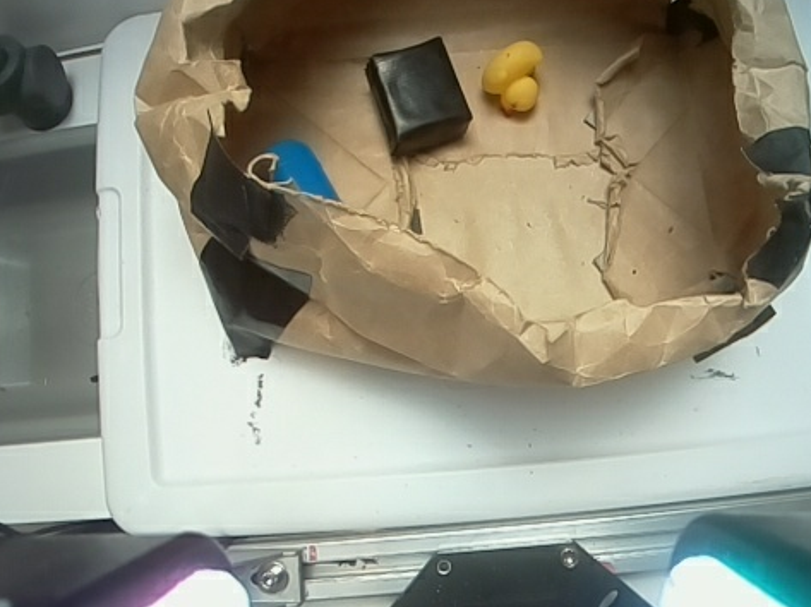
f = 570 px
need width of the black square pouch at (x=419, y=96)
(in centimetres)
Close to 4.3 centimetres.
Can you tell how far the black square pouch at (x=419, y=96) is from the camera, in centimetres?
Depth: 27.9 centimetres.
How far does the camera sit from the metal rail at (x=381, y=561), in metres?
Somewhere near 0.279 metres.
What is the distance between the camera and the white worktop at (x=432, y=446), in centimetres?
Around 28.3 centimetres.
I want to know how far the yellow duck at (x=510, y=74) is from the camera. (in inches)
It's 11.2 inches away.
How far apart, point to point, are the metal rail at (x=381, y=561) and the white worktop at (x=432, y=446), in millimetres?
I get 62 millimetres.
